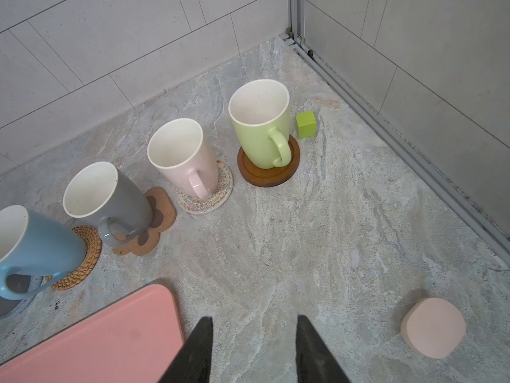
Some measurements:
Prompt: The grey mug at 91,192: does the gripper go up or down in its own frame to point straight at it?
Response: For pointing at the grey mug at 91,192, the required vertical shift in the gripper's frame is down.

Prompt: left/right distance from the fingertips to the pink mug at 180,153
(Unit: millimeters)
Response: Maybe 113 millimeters left.

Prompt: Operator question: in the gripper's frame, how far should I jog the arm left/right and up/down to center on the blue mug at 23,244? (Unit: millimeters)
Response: It's 296 millimeters left and 79 millimeters down in the gripper's frame.

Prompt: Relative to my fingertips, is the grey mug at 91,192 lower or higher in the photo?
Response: The grey mug at 91,192 is higher in the photo.

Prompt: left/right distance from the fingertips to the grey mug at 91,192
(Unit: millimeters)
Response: Maybe 239 millimeters left.

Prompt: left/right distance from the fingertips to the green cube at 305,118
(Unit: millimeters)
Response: Maybe 90 millimeters right.

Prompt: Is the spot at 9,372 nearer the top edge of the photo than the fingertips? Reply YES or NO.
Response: NO.

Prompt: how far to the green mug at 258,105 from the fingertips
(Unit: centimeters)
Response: roughly 29.6 centimeters

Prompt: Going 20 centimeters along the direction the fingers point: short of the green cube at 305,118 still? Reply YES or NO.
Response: YES

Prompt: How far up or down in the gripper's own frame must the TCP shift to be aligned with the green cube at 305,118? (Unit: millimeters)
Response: Move 45 millimeters up.

